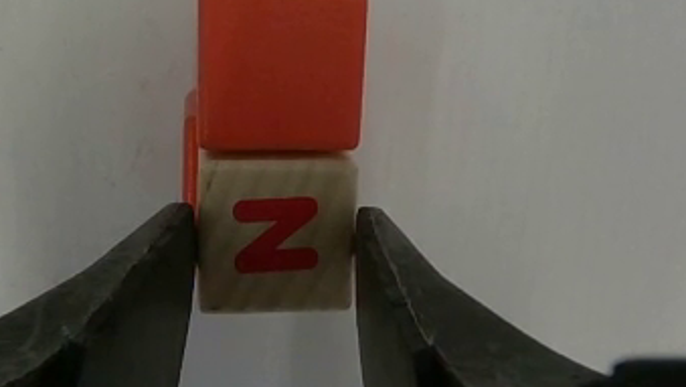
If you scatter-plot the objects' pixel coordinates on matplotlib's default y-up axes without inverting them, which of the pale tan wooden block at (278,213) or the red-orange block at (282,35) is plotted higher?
the pale tan wooden block

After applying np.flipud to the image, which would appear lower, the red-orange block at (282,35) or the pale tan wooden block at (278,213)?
the red-orange block

